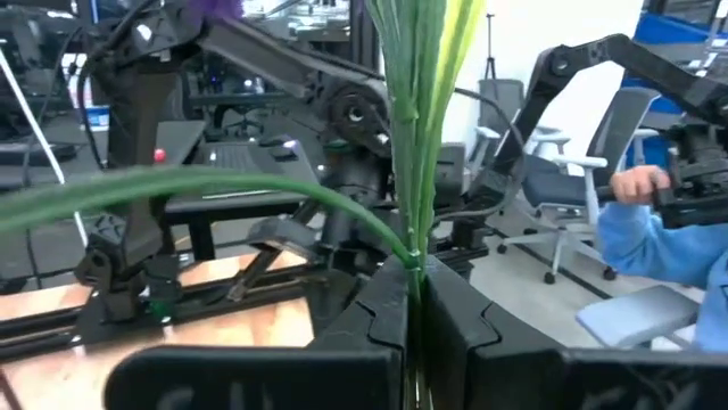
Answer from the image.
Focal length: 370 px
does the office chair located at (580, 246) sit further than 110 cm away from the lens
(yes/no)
yes
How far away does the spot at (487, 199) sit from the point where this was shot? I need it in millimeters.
approx. 702 mm
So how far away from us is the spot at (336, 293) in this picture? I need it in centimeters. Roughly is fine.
approx. 32 cm
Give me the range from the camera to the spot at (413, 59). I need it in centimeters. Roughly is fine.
approx. 9 cm
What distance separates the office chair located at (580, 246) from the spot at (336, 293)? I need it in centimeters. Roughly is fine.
approx. 232 cm
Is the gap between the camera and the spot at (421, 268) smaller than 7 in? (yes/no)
yes
